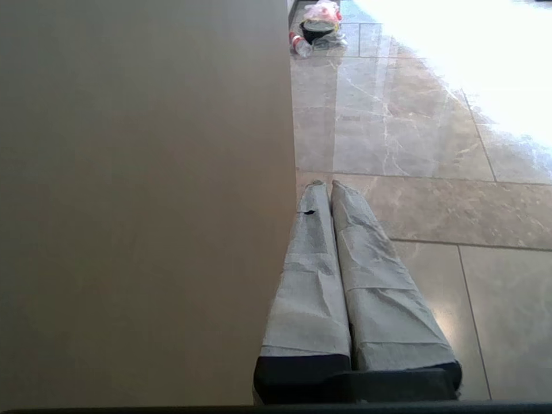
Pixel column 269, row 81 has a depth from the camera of 0.51 metres.
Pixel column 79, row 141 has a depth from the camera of 0.14 metres.
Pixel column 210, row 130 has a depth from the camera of 0.28 metres.
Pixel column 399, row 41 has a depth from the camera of 1.80 metres.
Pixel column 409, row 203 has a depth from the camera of 1.03 metres.
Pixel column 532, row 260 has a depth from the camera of 0.87 metres.
